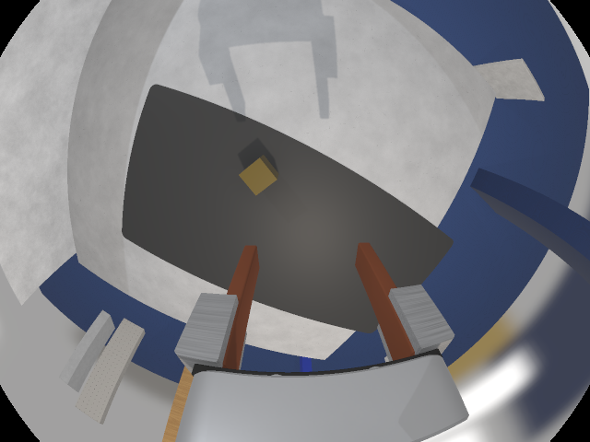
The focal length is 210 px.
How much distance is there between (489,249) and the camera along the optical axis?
1.51m

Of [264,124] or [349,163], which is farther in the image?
[349,163]

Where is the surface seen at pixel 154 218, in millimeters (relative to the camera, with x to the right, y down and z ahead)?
(-253, -4, 320)

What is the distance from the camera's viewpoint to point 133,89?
224 millimetres

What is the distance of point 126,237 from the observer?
33.6 cm

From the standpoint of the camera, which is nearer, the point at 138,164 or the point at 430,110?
the point at 430,110

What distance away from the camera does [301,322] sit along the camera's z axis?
431 millimetres

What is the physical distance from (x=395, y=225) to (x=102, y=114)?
0.57 meters

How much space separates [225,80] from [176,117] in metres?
0.09

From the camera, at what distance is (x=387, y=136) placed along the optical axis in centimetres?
27.2

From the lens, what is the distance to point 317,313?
417 mm

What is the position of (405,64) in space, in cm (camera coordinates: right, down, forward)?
(16.5, -23.4, 22.2)

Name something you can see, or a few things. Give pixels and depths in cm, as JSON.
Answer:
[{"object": "cube", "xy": [259, 175], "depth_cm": 25.9}]

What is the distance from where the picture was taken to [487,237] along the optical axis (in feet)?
4.75

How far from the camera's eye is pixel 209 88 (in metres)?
0.24

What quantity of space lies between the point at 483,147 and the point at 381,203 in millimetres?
1654

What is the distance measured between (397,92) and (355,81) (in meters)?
0.07

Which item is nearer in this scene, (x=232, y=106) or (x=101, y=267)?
(x=232, y=106)
